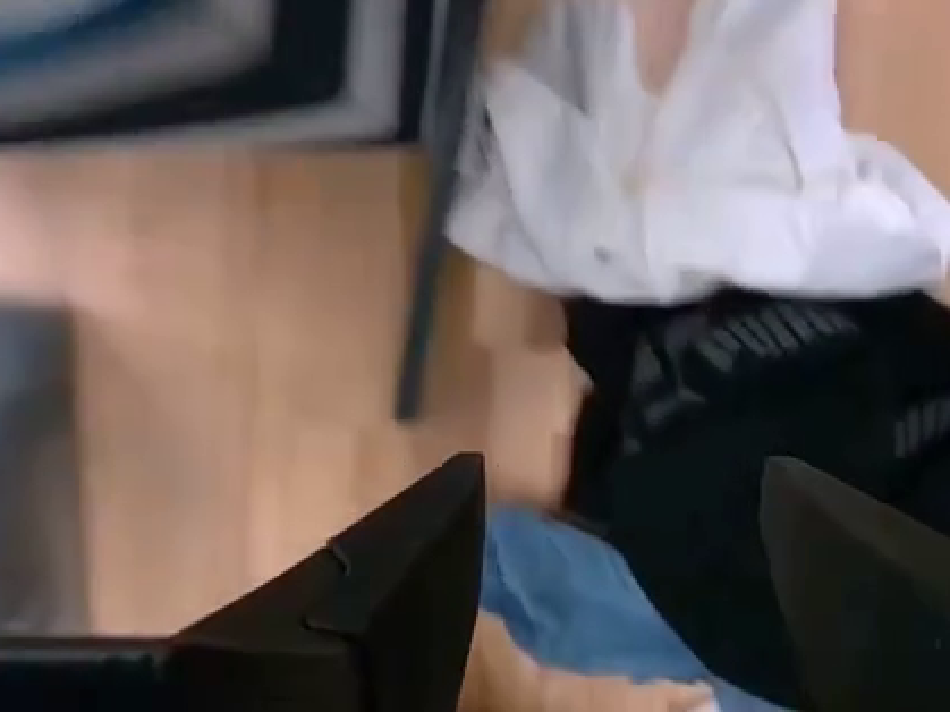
* **the black garment located at [824, 413] approach depth from the gripper tips:** 7.2 inches
* **hand lateral shift for the black garment located at [824, 413]:** 3.9 inches right
